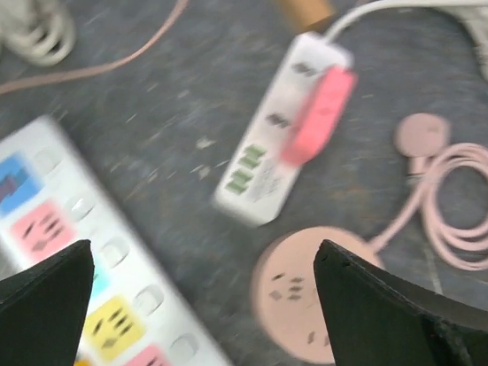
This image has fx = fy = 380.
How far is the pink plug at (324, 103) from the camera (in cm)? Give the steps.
Physical size ≈ 6.9 cm
Opposite edges: (295, 166), (341, 69)
Size in pixels = √((341 - 295)² + (166 - 69)²) = 107 px
Depth = focal length · physical size / size in pixels = 380 · 6.9 / 107 = 24.5 cm
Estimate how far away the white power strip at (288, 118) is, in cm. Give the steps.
Physical size ≈ 16.2 cm
Opposite edges: (238, 219), (327, 42)
Size in pixels = √((327 - 238)² + (219 - 42)²) = 198 px
Depth = focal length · physical size / size in pixels = 380 · 16.2 / 198 = 31.1 cm
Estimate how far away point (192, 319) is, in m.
0.273
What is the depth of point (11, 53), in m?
0.315
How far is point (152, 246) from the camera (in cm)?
30.5
